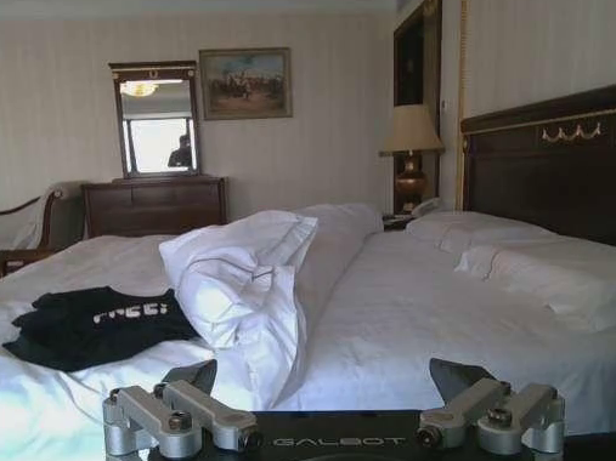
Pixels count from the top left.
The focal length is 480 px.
Input: What's the distance from my viewpoint to the spot at x=328, y=136?
Options: 4.41m | 3.06m
Output: 4.41m
Input: Guess how far the spot at x=497, y=102 is from the lens.
Options: 6.65m | 4.06m | 1.52m | 2.48m
Output: 2.48m
Input: From where the camera stands, is the spot at x=259, y=13 or the spot at x=527, y=316 closer?
Options: the spot at x=259, y=13 | the spot at x=527, y=316
Output: the spot at x=527, y=316
Input: Camera-to-spot at x=133, y=149 range?
Options: 9.06m | 1.98m | 4.24m
Output: 4.24m
Input: How far is it from the spot at x=259, y=13 over to the spot at x=133, y=149?
Options: 5.71m | 1.61m | 3.03m | 10.77m
Output: 1.61m
